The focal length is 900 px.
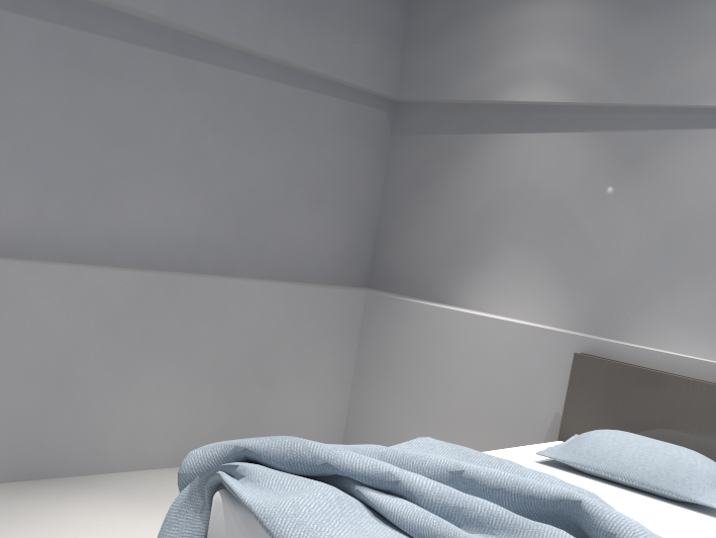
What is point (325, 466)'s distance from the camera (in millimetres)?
2582

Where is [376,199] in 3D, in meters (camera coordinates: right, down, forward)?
(0.10, -0.40, 5.24)

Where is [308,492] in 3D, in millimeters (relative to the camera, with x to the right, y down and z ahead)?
(-134, 601, 2411)

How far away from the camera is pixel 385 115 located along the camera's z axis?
17.0 feet

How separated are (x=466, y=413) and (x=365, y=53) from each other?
77.7 inches

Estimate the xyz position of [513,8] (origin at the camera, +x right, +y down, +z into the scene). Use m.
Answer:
(0.80, -1.34, 4.67)

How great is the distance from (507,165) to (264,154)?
1.28 m

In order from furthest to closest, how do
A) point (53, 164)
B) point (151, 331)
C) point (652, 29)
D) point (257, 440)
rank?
1. point (652, 29)
2. point (151, 331)
3. point (53, 164)
4. point (257, 440)

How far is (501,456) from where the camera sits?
11.9ft

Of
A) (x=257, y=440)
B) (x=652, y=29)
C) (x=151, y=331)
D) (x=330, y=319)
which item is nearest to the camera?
(x=257, y=440)

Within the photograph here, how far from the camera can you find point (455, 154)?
4952 millimetres

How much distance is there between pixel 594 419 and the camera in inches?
161

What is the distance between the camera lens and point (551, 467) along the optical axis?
11.7 ft

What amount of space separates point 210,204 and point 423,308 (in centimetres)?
125

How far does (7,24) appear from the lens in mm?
3399

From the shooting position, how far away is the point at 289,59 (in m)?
4.41

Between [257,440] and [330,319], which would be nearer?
[257,440]

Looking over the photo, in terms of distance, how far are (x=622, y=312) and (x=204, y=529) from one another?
95.7 inches

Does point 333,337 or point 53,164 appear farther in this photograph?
point 333,337

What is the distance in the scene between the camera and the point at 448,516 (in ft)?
8.06

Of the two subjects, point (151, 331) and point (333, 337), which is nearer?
point (151, 331)

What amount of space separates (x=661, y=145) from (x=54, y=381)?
291 centimetres

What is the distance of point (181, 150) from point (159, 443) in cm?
136
